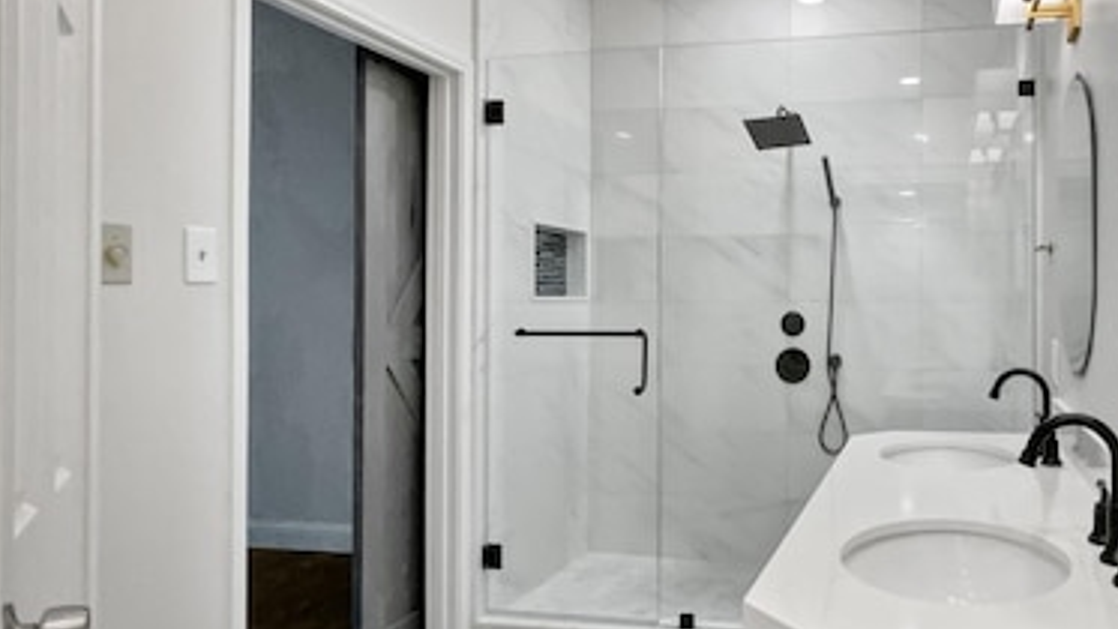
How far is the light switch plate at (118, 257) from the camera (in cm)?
230.1
